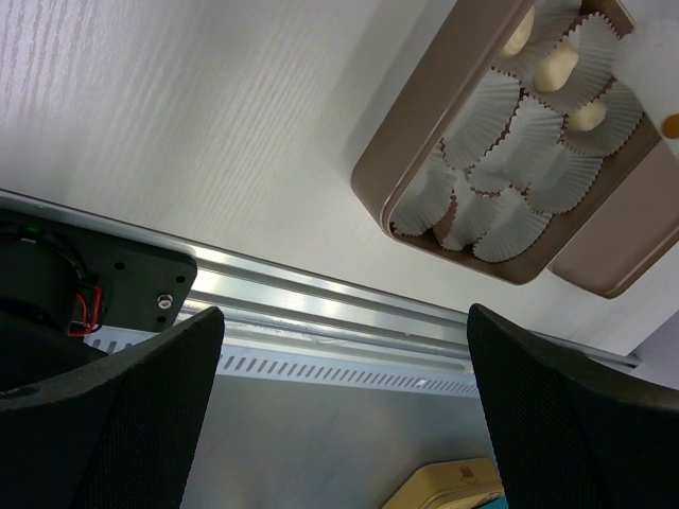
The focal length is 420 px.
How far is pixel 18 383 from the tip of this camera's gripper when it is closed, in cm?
12.6

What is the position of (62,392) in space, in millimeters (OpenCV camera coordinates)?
(-51, 25, 75)

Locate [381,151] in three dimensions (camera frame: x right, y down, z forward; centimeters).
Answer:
(2.4, -7.1, 28.0)

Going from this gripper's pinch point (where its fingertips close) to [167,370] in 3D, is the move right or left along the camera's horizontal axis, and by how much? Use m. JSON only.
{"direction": "left", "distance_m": 0.044}

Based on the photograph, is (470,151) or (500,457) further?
(470,151)

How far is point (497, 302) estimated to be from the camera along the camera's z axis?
18.67 inches

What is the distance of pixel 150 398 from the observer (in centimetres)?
9.7

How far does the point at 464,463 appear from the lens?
0.715m

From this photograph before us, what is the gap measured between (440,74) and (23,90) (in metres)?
0.225

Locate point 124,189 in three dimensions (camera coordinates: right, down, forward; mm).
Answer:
(-136, -41, 254)

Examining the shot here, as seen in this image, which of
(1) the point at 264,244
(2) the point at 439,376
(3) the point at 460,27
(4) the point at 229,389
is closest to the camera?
(3) the point at 460,27

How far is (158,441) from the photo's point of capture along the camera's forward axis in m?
0.101

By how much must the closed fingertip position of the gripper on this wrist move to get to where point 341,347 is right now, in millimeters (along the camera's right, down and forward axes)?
(-3, 73, 270)

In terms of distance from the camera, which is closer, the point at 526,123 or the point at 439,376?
the point at 526,123

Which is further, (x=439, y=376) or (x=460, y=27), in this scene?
(x=439, y=376)

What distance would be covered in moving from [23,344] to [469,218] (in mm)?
295

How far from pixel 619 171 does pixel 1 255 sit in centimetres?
42.4

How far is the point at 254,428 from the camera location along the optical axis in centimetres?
45.5

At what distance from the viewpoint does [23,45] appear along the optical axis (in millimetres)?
197

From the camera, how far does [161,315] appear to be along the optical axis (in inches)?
12.25

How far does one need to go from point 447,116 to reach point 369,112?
0.061 meters

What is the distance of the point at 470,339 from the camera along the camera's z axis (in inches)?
5.60

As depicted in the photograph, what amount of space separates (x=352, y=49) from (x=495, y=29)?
0.270ft

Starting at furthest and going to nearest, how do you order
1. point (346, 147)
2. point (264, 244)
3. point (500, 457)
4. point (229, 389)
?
point (229, 389) → point (264, 244) → point (346, 147) → point (500, 457)

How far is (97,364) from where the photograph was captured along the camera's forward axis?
9.4 centimetres

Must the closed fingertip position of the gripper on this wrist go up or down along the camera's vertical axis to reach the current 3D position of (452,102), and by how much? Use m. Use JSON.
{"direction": "up", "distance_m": 0.107}

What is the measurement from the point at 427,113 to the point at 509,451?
0.199 m
